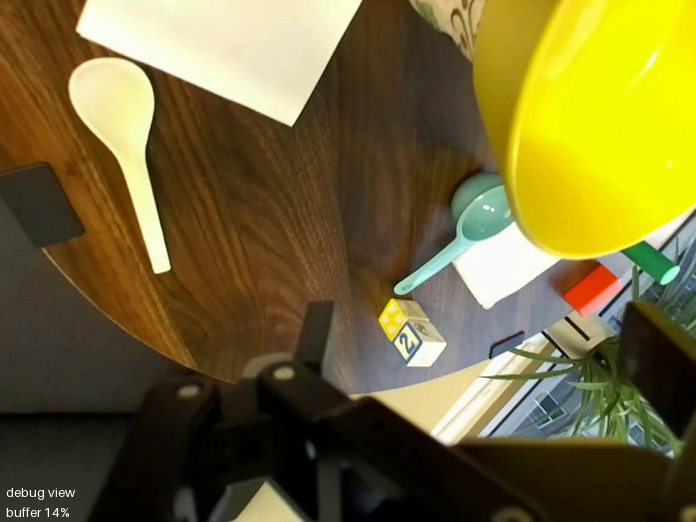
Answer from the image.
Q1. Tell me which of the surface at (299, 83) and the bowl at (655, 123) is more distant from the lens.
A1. the surface at (299, 83)

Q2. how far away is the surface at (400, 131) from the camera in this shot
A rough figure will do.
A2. 376 mm

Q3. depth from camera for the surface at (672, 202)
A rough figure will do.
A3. 257 mm

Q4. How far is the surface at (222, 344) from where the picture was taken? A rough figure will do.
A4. 436 mm

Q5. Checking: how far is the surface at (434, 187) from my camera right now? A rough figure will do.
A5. 426 mm

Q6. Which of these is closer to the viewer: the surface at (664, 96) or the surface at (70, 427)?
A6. the surface at (664, 96)

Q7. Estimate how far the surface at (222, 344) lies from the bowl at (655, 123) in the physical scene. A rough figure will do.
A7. 339 mm

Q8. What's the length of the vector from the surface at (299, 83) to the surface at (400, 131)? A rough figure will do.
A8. 89 mm

